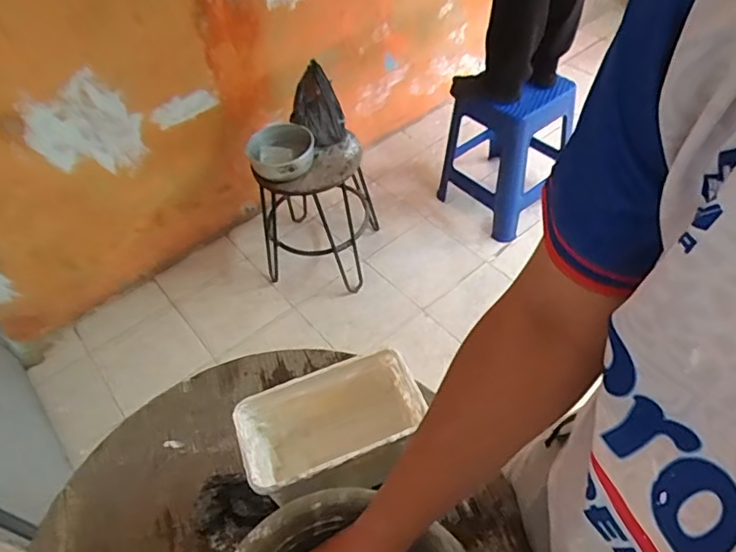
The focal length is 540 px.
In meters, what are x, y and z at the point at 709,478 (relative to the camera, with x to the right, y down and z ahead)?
(0.161, 0.095, 0.254)

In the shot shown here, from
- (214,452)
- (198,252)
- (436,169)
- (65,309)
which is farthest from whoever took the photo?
(436,169)

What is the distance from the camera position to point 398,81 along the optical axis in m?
2.260

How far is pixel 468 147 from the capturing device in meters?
2.070

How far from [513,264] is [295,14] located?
109.7 cm

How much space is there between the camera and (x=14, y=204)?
153.9 cm

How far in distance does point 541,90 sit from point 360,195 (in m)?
0.661

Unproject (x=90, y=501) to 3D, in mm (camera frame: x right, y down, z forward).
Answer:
(-354, 288, 689)

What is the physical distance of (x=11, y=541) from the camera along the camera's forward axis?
0.952 metres

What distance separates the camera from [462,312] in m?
1.741

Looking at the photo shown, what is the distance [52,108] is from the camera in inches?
56.59

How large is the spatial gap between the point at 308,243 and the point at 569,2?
1.211 metres

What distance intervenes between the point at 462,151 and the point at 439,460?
1.785 m

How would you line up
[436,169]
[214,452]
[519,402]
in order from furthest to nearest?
[436,169] > [214,452] > [519,402]

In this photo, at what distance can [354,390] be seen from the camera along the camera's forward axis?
66.1 cm

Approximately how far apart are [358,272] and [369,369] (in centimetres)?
125.9

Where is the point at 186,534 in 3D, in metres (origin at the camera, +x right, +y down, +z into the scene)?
(-0.222, 0.316, 0.659)

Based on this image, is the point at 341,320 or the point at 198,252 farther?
the point at 198,252

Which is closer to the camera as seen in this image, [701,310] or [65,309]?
[701,310]

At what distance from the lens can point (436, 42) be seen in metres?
2.248

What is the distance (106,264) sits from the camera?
5.951 ft

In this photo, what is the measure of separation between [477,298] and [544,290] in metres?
1.393

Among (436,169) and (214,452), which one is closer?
(214,452)
